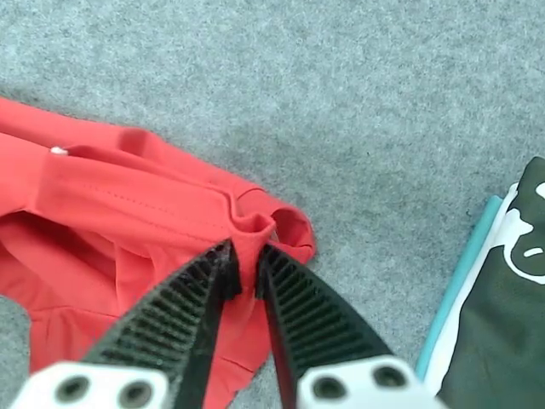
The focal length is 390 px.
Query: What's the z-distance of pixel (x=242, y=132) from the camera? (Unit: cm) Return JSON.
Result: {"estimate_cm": 22.8}
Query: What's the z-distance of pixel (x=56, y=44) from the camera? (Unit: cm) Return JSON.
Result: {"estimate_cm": 22.7}
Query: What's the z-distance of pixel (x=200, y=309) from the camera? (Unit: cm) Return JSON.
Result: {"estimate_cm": 10.0}
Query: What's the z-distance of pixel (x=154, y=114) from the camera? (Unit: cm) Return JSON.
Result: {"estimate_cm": 22.8}
